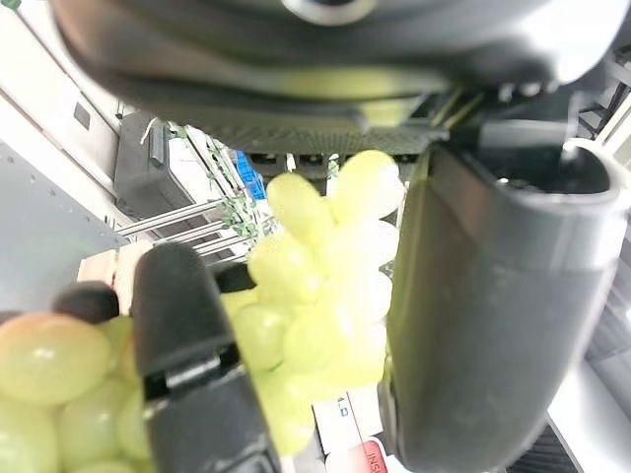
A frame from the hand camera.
Operator: How much distance separates the camera from the spot at pixel (462,63)? A rough figure will do.
Robot: That's 0.05 meters.
Operator: From the camera's point of view, is the spot at pixel (322,239) more than 0.05 meters away?
Robot: yes
Operator: Order the spot at pixel (296,297) and the spot at pixel (501,175) by distance to the camera: which is closest?
Robot: The spot at pixel (501,175) is the nearer one.
Operator: Looking at this photo, what's the depth of the spot at pixel (457,365)? A rough figure will do.
Robot: 0.07 meters from the camera.
Operator: What's the range from the camera to the spot at pixel (201,433)? A rough figure will do.
Robot: Estimated at 0.08 meters.
Operator: If I'm looking through this camera, how far away is the spot at pixel (579,227)? A rough figure will do.
Robot: Approximately 0.05 meters.
Operator: Checking: how far is the spot at pixel (457,365) from the spot at pixel (296,297)? A rough figure will do.
Robot: Roughly 0.05 meters.
